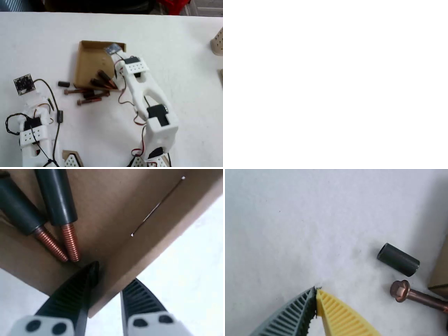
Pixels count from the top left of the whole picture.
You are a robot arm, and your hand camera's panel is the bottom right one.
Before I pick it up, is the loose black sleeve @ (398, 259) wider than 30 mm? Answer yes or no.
no
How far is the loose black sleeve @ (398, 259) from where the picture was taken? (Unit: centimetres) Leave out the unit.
15.6
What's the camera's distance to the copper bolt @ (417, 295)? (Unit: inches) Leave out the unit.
6.0
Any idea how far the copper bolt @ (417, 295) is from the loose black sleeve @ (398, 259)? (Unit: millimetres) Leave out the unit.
35
